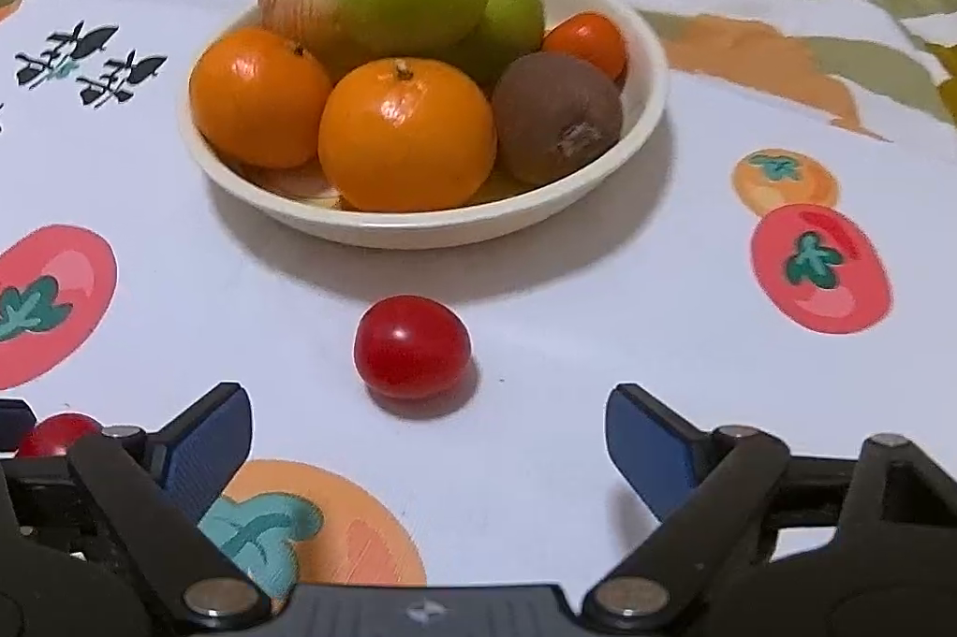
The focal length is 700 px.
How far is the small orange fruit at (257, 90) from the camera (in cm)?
26.5
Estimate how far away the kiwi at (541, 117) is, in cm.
24.3
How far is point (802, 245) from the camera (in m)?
0.236
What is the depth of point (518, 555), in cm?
17.2
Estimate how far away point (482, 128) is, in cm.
22.9
